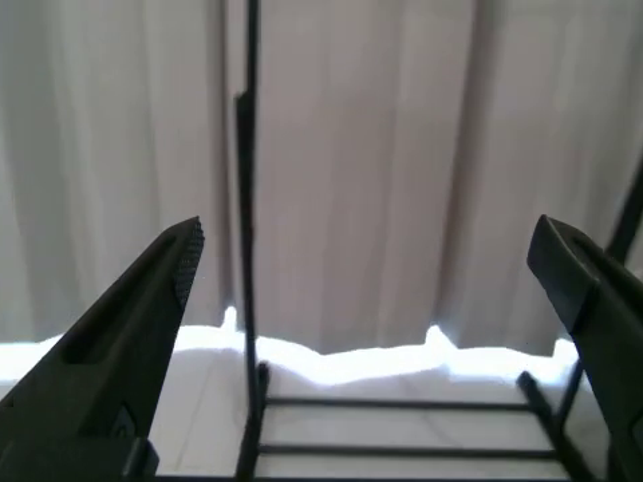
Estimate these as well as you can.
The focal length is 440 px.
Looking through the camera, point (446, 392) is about 114.8 centimetres away.
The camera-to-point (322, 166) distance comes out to 113.4 centimetres.
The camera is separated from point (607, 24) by 99.3 centimetres.
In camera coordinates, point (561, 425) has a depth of 100.7 centimetres.
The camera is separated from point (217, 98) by 108.7 centimetres.
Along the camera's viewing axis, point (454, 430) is 104.0 centimetres out.
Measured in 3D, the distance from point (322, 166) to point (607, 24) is 75.0 centimetres.
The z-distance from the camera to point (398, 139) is 110.9 centimetres.
